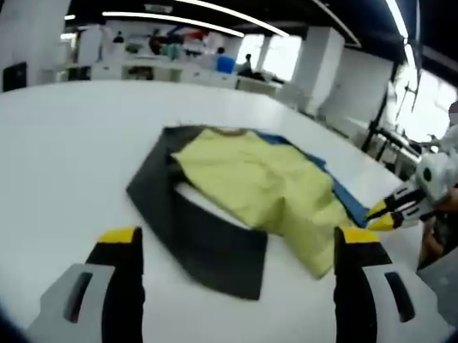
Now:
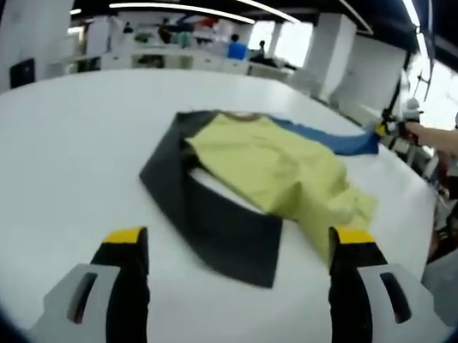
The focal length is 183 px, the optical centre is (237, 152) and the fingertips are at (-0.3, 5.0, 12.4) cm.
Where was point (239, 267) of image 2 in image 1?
[225, 281]
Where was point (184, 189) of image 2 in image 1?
[171, 204]
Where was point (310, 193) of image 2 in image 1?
[295, 208]
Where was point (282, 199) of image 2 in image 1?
[267, 214]
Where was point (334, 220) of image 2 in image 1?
[320, 234]
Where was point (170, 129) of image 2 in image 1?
[157, 144]
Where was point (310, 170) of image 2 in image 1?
[295, 185]
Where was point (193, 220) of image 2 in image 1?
[180, 234]
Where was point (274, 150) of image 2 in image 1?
[260, 165]
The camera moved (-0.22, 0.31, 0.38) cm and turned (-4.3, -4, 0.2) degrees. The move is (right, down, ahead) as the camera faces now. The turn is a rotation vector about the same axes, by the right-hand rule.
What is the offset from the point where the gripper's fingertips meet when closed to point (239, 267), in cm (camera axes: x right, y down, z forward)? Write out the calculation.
In image 1: (225, 281)
Lens distortion: too large to triangulate
Estimated depth ≈ 14.5 cm
Right of the camera ≈ 0.2 cm
Down from the camera ≈ 10.7 cm
Offset = (right, down, depth) − fingertips = (0.2, 10.7, 14.5) − (-0.3, 5.0, 12.4) = (0.5, 5.7, 2.1) cm
Between the fingers? no
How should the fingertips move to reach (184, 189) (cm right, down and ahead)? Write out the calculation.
In image 1: (171, 204)
Lens distortion: small
Corrected for the turn = (171, 204) rotated by (4.3, 4, -0.2) degrees = (186, 189)
Disparity in x = 186 − 184 = 2 px, too small to triangulate
Estimated depth ≈ 20.7 cm
Right of the camera ≈ -6.2 cm
Down from the camera ≈ 4.4 cm
Offset = (right, down, depth) − fingertips = (-6.2, 4.4, 20.7) − (-0.3, 5.0, 12.4) = (-5.9, -0.6, 8.3) cm
Between the fingers? no
